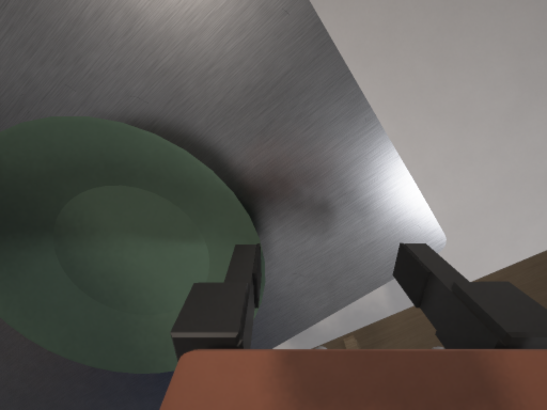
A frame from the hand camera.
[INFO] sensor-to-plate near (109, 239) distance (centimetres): 16.0
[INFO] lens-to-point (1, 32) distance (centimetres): 12.0
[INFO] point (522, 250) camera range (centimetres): 17.7
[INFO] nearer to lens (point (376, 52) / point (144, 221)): point (376, 52)
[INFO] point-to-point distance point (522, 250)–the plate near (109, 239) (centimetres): 31.0
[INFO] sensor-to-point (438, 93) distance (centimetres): 13.6
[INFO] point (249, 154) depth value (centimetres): 14.4
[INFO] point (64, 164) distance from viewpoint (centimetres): 13.3
